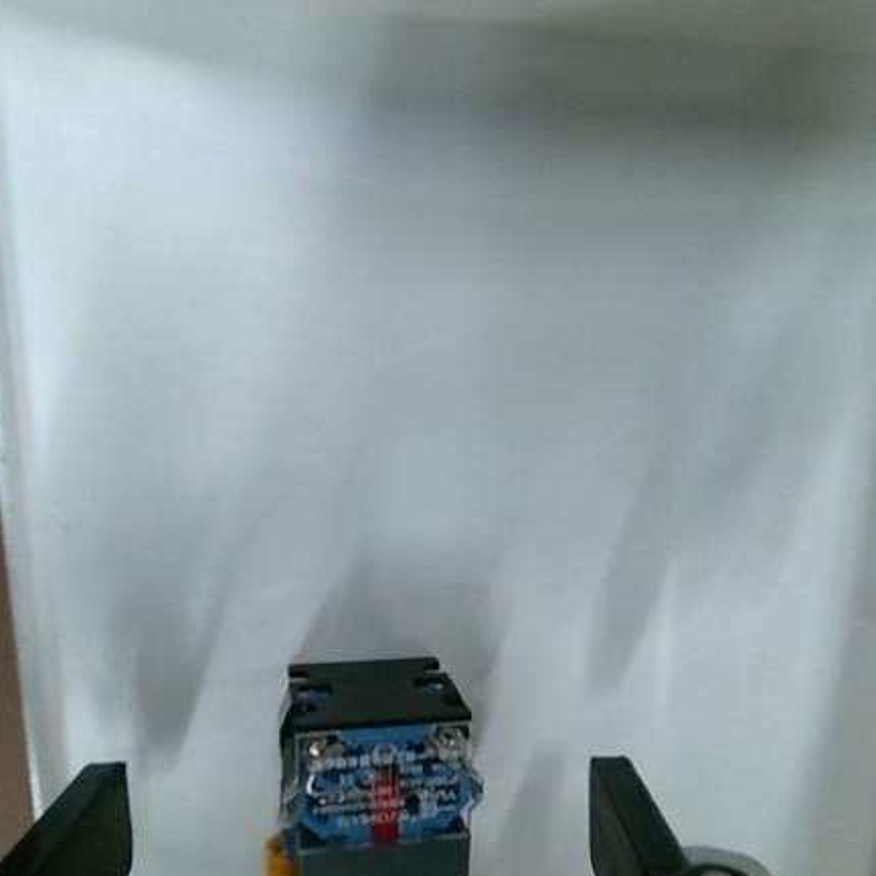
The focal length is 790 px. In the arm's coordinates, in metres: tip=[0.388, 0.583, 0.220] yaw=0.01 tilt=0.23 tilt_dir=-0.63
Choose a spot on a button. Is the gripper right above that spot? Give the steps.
Button: pixel (373, 794)
Spot straight below the gripper: (359, 773)
Offset right in the image ≈ 0.001 m
Offset up in the image ≈ 0.007 m (as if seen from straight overhead; perspective puts the point's pixel below the landing spot)
Image right, in the arm's axes = (cos(yaw), sin(yaw)) = (cos(0.01), sin(0.01)) = (1.000, 0.010)
Image up, in the arm's axes = (-sin(yaw), cos(yaw)) = (-0.010, 1.000)
Move = offset right × image right + offset up × image up = 0.001 × (1.000, 0.010) + 0.007 × (-0.010, 1.000) = (0.001, 0.007) m
Target = tip + move = (0.388, 0.583) + (0.001, 0.007) = (0.389, 0.590) m
Length of the move = √(0.001² + 0.007²) = 0.007 m
Lined up (within 0.02 m)? 0.007 < 0.02, so yes
